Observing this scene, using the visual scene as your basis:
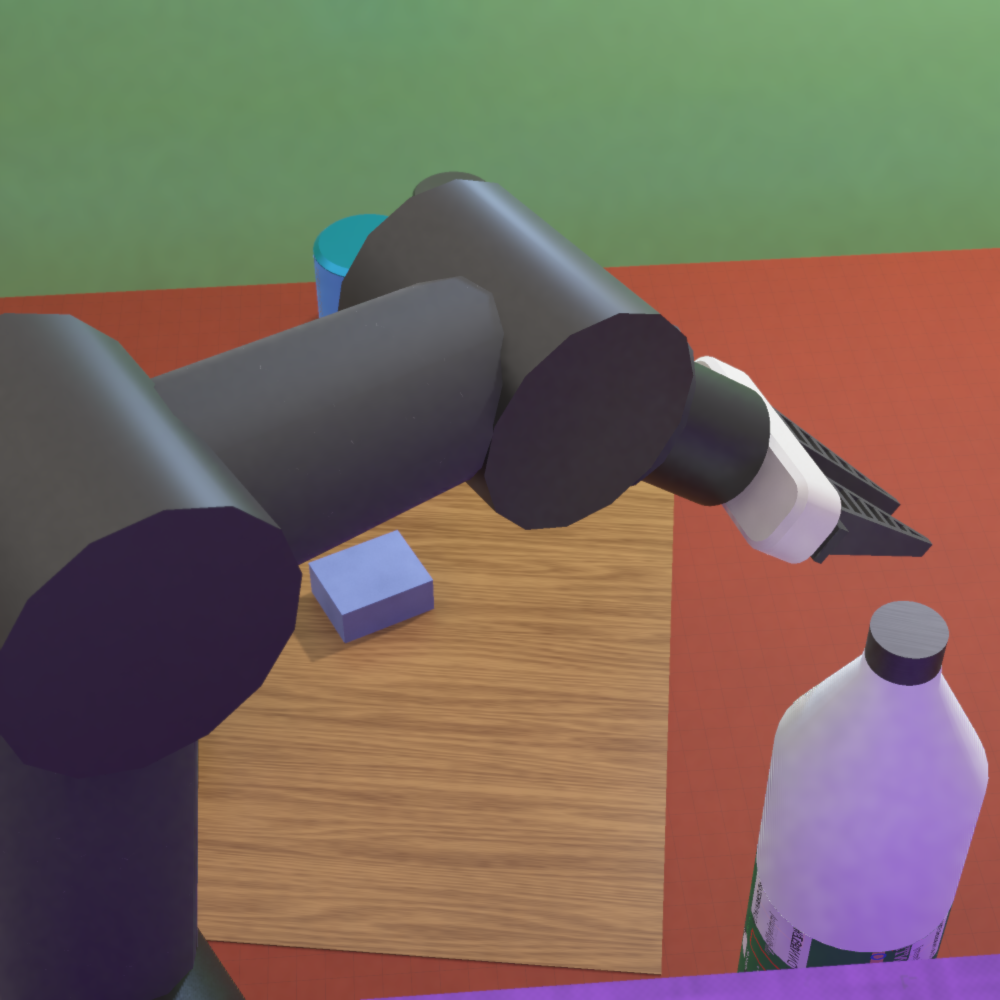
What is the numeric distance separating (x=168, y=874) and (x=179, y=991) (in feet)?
0.235

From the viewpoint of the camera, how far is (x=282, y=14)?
1377mm

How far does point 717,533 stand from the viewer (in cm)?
117.2

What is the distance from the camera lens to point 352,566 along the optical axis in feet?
3.654

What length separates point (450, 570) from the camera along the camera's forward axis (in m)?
1.147

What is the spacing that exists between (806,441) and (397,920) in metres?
0.336

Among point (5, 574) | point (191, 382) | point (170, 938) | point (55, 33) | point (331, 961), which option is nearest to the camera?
point (5, 574)

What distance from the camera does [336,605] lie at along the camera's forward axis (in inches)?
42.90

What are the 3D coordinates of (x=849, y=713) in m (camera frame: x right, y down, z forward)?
(0.138, 0.084, 0.708)

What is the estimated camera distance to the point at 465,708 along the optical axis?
1.064 meters

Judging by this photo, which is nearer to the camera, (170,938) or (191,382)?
(191,382)

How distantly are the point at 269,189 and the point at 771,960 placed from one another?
88.1 cm

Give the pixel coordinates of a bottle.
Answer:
[867, 808]

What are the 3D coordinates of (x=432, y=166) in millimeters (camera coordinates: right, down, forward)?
(-56, -276, 1481)

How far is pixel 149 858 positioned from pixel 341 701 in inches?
17.14

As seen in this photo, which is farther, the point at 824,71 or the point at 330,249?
the point at 824,71

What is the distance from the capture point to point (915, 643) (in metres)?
0.685

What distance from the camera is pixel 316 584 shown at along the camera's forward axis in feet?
3.662
